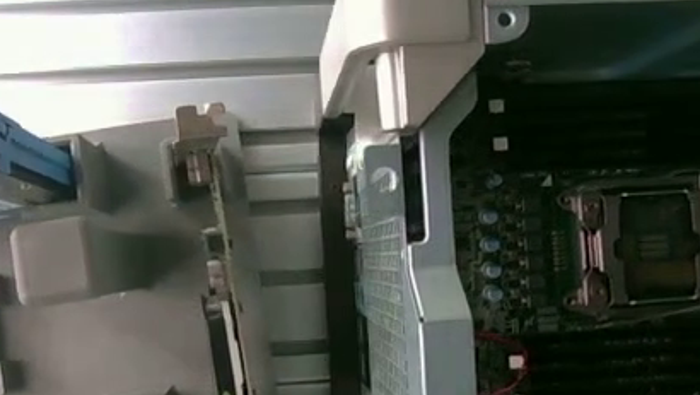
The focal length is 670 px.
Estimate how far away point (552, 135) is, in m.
0.365
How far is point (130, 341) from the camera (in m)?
0.369
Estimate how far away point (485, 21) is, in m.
0.218
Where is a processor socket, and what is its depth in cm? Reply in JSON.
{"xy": [651, 233], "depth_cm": 36.4}
